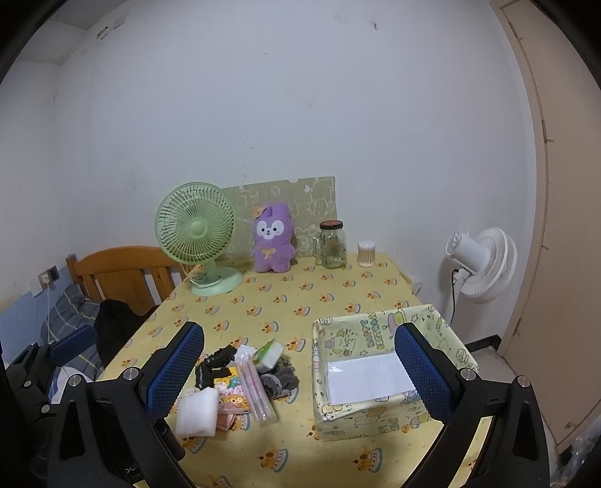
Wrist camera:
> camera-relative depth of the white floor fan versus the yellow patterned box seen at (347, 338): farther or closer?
farther
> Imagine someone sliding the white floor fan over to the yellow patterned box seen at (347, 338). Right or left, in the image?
left
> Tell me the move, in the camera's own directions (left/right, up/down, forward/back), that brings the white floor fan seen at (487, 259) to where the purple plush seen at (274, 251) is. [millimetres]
left 719 millimetres, up 26 millimetres, forward 114 millimetres
